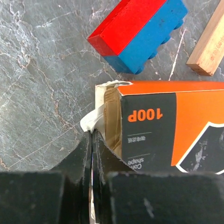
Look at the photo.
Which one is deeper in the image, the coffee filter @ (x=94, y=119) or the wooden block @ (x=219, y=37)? The wooden block
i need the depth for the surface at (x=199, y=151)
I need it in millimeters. Approximately 157 millimeters
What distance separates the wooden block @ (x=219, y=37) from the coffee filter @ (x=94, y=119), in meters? Approximately 0.143 meters
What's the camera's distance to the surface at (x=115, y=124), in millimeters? Approximately 135 millimeters
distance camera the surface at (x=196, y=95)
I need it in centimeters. Approximately 14.4 centimeters
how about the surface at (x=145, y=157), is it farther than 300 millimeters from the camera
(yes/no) No
